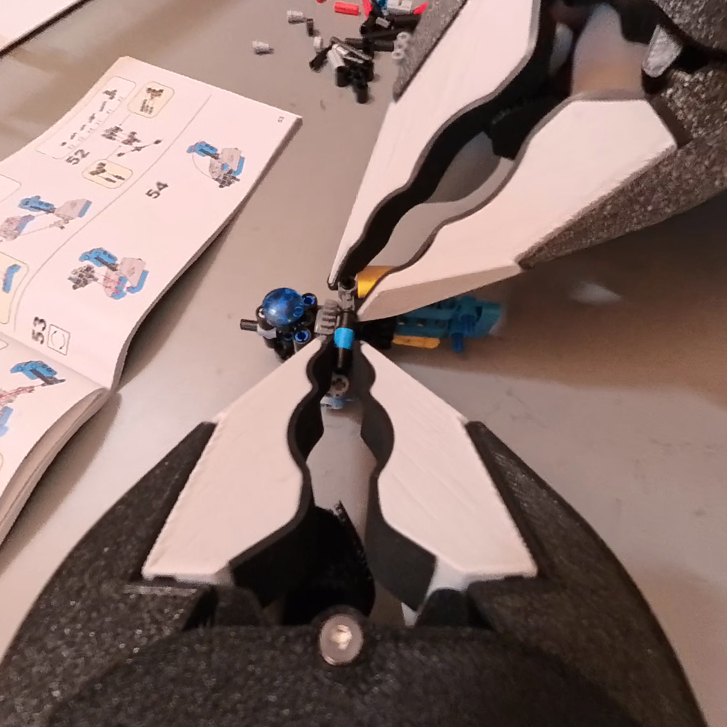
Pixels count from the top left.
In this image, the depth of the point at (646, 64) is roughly 95 millimetres.
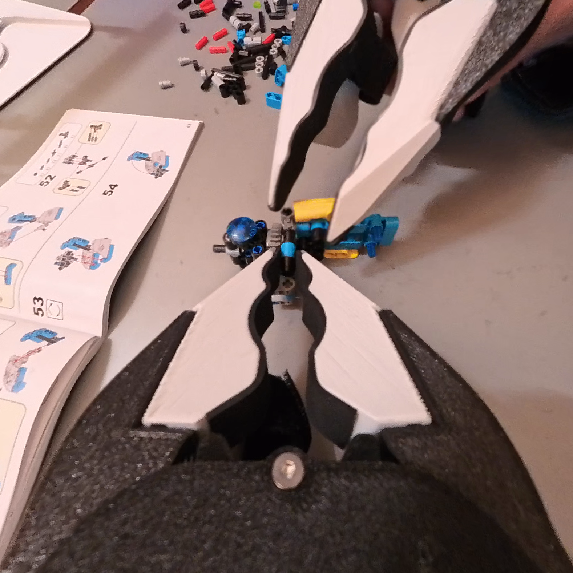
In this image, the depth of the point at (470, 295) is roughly 169 millimetres.
